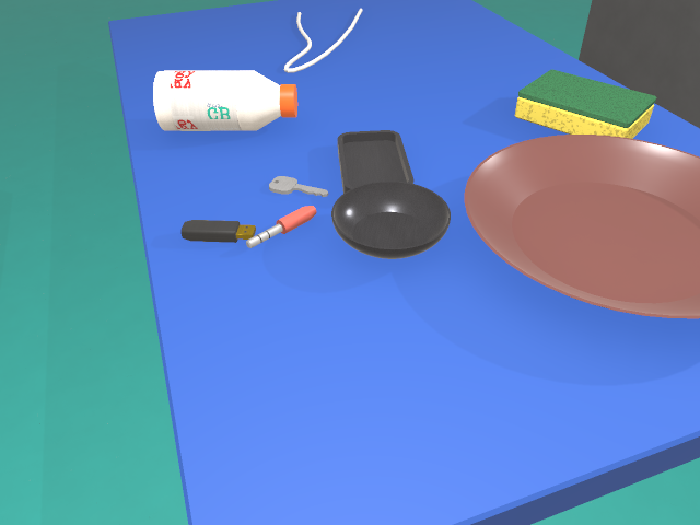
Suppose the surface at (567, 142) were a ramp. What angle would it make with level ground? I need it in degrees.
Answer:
39
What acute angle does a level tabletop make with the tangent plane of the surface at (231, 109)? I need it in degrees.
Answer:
82
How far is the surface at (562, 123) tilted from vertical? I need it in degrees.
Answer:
0
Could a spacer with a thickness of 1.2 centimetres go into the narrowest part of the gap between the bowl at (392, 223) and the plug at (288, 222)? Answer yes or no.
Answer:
Yes.
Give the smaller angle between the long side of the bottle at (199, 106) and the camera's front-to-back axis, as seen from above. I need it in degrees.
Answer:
88
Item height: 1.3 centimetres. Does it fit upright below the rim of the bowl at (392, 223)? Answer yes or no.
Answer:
Yes.
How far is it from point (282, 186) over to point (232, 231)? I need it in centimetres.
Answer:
7.6
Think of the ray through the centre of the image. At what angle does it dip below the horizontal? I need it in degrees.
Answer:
40
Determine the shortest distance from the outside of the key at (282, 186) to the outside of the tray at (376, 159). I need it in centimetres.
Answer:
1.2
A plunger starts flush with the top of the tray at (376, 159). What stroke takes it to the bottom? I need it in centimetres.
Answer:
0.8
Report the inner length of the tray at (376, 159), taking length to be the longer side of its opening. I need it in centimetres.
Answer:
8.9
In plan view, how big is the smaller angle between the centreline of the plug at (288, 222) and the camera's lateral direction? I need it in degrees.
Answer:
44
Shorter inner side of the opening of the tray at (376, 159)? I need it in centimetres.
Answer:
4.8
